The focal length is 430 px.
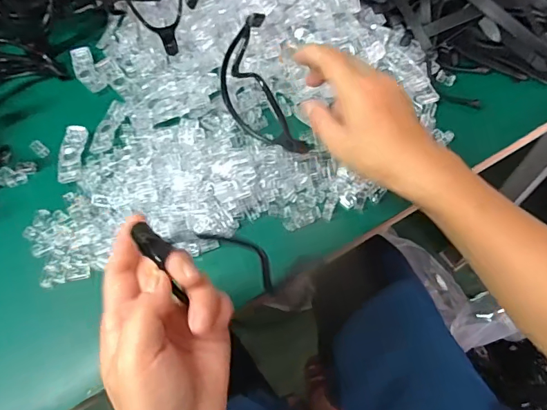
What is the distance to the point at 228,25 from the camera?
0.467 metres

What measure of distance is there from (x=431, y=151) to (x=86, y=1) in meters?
0.401

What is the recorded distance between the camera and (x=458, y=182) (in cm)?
29.7

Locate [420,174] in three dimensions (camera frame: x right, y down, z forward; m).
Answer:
(0.105, -0.021, 0.301)

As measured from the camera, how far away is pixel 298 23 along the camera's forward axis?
473mm

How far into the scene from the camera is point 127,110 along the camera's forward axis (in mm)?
453

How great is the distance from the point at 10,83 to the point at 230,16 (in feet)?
0.796

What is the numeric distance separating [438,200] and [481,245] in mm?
44

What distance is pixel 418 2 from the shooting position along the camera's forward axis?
1.412 ft

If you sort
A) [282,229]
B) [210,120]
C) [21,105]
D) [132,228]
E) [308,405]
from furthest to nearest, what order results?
1. [308,405]
2. [21,105]
3. [210,120]
4. [282,229]
5. [132,228]

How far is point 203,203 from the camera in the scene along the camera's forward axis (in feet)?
1.276

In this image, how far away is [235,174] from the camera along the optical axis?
1.303 ft

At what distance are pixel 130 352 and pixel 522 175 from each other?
0.638m

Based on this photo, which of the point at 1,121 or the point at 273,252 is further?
the point at 1,121

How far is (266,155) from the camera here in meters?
0.406

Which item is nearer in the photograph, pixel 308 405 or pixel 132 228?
pixel 132 228

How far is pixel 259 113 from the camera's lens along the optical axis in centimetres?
44.1

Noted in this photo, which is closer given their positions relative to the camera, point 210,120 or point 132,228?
point 132,228

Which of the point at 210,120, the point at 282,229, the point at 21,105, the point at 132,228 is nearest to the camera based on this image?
the point at 132,228

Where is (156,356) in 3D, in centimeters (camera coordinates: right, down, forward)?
(-6.2, 8.2, 23.4)

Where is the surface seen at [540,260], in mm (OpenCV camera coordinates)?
(178, 37, 274)

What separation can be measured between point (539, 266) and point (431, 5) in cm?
27.8

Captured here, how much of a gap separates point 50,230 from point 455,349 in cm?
44.4
